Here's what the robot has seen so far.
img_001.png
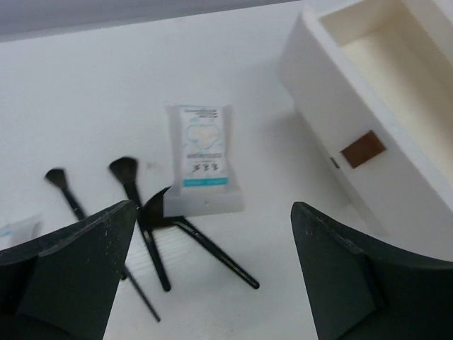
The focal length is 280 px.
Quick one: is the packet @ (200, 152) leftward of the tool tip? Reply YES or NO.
YES.
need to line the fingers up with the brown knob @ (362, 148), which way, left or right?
right
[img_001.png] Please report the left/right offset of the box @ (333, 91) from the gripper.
Close to 0.101 m to the right.
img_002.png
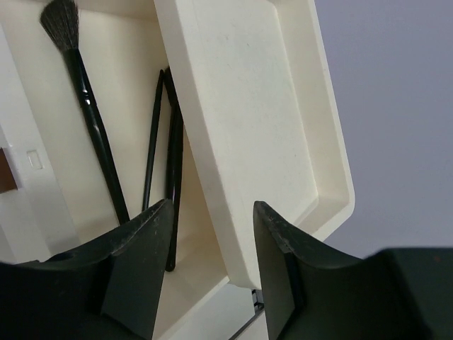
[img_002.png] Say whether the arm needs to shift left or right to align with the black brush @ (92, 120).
Hmm, left.
